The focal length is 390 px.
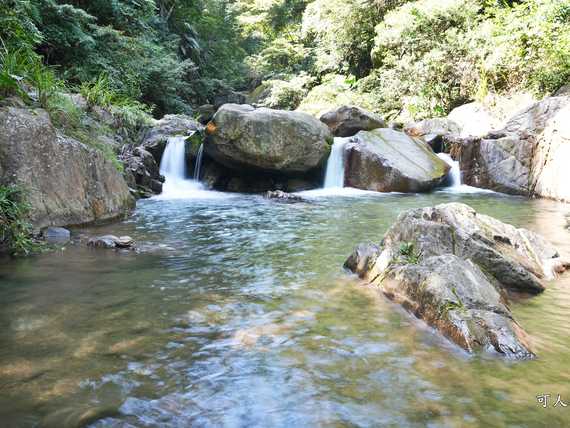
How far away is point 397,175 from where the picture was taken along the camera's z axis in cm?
1174

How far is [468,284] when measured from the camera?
10.7ft

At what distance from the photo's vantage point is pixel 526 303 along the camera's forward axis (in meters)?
3.62

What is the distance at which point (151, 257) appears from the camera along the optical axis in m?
5.12

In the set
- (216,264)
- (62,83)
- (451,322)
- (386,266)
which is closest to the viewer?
(451,322)

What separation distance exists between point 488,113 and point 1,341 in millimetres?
16118

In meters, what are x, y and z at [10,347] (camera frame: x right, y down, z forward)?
(-1.95, 0.94, 2.81)

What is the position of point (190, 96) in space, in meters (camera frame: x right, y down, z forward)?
(-5.96, -7.37, 24.49)

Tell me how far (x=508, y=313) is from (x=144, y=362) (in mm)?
2827

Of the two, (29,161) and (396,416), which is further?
(29,161)

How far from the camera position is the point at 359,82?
68.1 ft

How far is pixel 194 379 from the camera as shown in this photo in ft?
8.22

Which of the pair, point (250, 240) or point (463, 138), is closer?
point (250, 240)

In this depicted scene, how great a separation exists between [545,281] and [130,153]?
34.9 ft

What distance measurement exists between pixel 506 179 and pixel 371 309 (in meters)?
10.4

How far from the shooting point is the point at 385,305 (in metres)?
3.60

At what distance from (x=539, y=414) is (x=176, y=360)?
2266mm

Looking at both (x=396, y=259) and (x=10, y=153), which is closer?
(x=396, y=259)

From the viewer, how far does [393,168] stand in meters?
11.8

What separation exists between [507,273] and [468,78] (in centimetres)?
1492

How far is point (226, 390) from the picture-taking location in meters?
2.41

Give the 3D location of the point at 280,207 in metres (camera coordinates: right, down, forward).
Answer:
(-0.10, -0.17, 9.45)

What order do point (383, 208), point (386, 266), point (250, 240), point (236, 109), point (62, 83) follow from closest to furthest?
1. point (386, 266)
2. point (250, 240)
3. point (62, 83)
4. point (383, 208)
5. point (236, 109)
